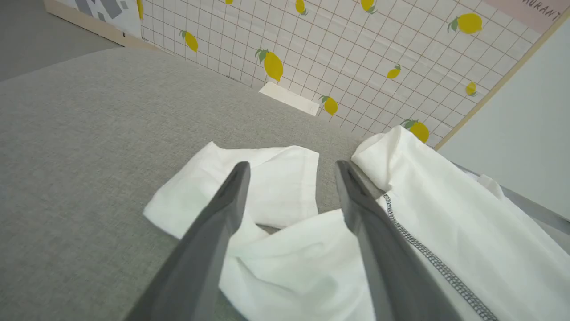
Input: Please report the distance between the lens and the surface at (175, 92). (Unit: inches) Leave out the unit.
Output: 11.1
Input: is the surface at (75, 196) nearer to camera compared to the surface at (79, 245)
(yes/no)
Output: no
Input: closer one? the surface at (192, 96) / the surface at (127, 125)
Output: surface at (127, 125)
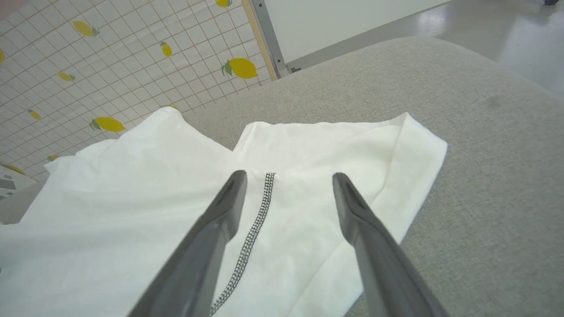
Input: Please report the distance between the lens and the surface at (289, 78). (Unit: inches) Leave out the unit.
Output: 13.8
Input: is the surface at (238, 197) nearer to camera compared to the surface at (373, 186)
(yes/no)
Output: yes
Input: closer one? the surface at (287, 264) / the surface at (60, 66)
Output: surface at (287, 264)
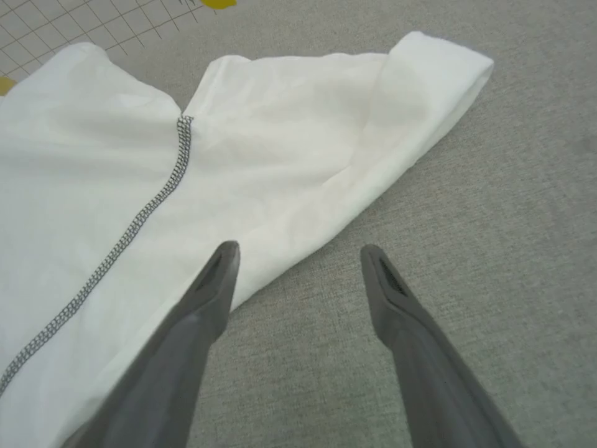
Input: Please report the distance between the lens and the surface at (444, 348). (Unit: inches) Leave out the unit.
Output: 2.7
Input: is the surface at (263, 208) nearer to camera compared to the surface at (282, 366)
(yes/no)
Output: no
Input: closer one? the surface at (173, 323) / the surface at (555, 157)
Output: surface at (173, 323)
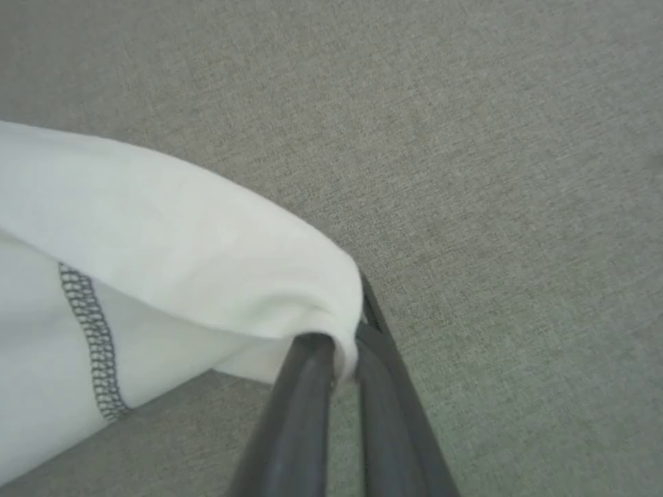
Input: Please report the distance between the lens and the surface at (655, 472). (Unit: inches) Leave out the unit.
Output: 4.3
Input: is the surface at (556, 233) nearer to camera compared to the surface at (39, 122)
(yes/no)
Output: yes
